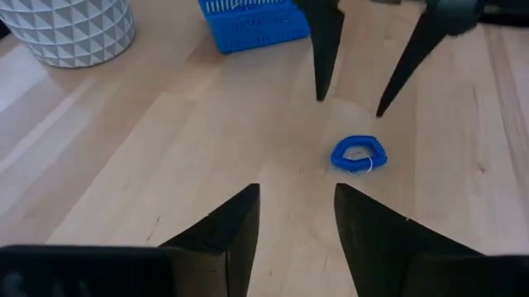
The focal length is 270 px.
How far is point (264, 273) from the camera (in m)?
0.203
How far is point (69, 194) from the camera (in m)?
0.232
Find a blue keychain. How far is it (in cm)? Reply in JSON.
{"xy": [375, 160], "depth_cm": 25.6}
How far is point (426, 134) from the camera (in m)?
0.285
